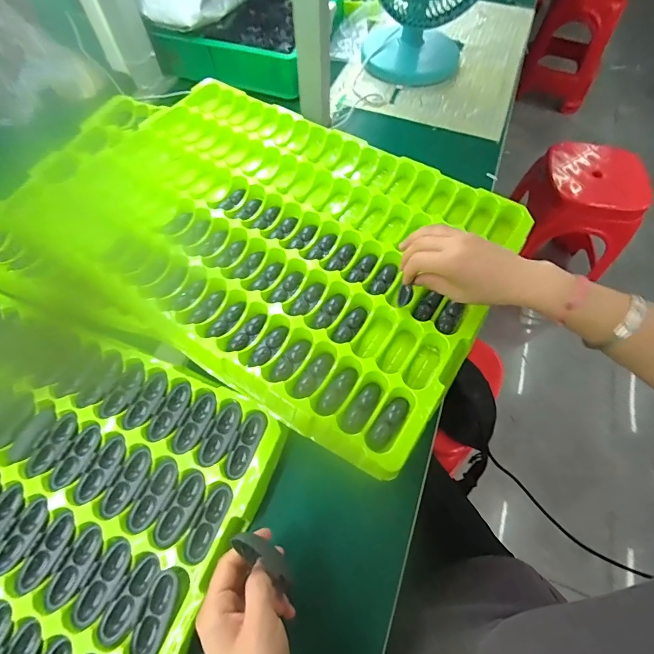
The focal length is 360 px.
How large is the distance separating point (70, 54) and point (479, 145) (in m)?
0.75

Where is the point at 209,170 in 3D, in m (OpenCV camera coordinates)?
(-0.172, -0.229, 0.532)

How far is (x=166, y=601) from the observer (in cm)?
31.0

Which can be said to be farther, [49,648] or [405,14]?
[405,14]

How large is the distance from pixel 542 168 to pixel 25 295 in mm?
1217

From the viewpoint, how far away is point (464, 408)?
646mm

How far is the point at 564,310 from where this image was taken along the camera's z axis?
0.33m

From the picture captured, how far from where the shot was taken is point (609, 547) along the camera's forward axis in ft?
3.32

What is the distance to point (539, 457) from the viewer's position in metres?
1.08

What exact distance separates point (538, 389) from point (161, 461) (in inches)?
42.48

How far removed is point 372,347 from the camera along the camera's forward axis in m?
0.42

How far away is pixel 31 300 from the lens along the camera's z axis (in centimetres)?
46.2

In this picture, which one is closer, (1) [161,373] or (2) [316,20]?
(1) [161,373]

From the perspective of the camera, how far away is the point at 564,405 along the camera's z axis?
1.08 m

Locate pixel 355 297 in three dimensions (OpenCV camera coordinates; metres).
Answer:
(0.034, -0.034, 0.429)

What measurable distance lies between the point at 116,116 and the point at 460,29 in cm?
75.6

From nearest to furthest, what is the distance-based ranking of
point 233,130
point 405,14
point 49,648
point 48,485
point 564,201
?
point 49,648
point 48,485
point 233,130
point 405,14
point 564,201

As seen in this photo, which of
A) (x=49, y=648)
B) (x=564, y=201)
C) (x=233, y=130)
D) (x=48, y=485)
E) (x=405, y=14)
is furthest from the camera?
(x=564, y=201)

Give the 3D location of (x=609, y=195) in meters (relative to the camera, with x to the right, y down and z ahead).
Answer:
(0.811, -0.379, 1.048)

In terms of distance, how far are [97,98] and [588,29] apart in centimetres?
208.1

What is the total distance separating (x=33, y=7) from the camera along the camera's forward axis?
0.60 metres

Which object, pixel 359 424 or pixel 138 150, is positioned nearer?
pixel 359 424

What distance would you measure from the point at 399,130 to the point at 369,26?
1.259ft
